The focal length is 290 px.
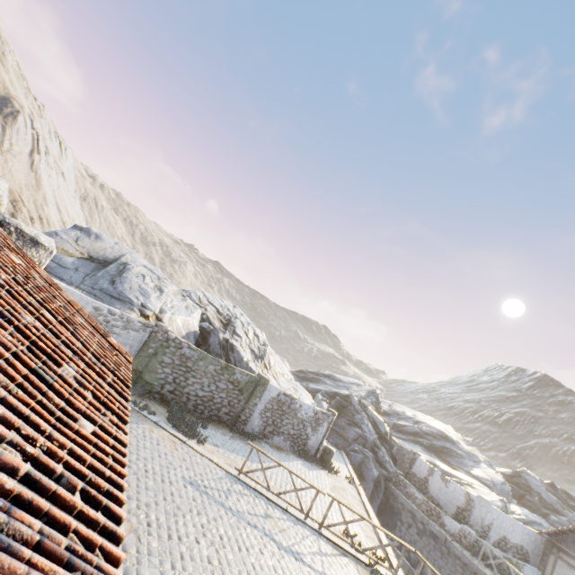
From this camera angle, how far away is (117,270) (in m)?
16.1

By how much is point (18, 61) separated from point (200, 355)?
7072cm

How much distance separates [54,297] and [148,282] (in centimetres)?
1207

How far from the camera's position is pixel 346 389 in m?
34.7

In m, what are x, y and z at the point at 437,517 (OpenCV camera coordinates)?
(10.26, 15.72, 19.61)

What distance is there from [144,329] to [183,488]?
727cm

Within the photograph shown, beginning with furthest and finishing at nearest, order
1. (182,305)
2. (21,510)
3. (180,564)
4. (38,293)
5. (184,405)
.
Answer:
(182,305)
(184,405)
(180,564)
(38,293)
(21,510)

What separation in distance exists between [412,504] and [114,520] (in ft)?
85.6

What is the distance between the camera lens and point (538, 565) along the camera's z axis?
1859 cm

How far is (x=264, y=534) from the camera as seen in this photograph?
28.3 ft

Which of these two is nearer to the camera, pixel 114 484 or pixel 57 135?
pixel 114 484

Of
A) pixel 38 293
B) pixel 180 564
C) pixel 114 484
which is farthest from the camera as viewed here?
pixel 180 564

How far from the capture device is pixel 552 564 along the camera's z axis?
715 inches

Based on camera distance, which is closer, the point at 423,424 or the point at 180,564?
the point at 180,564

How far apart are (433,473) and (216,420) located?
59.9 feet

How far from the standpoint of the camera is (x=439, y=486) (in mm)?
21469

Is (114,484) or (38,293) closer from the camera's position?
(114,484)

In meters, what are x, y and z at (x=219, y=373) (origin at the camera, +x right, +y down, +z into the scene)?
(-3.60, 4.56, 15.27)

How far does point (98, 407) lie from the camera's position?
3.50m

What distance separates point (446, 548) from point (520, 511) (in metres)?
17.1

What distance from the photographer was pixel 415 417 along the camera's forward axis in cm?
3691

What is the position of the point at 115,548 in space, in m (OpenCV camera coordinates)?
(-1.21, 1.84, 2.03)

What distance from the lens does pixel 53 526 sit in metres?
1.80
